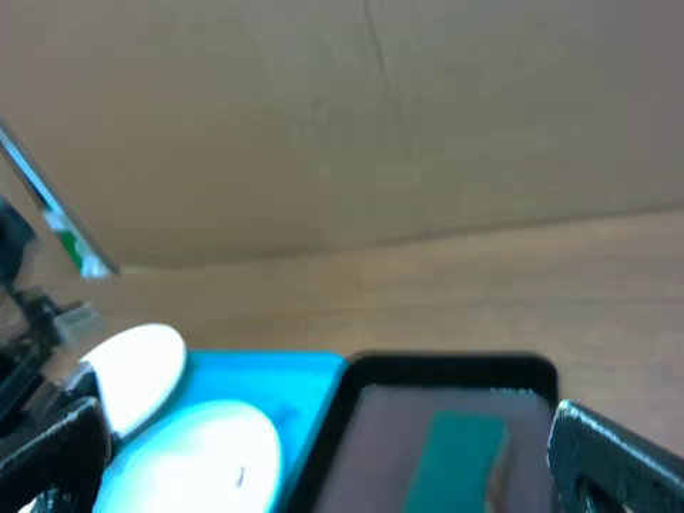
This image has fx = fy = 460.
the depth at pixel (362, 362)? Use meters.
0.447

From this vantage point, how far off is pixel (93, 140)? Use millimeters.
787

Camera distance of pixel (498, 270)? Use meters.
0.560

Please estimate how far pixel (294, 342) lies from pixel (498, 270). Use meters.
0.261

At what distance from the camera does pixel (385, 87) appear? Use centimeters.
57.1

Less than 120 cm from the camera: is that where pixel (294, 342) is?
Yep.

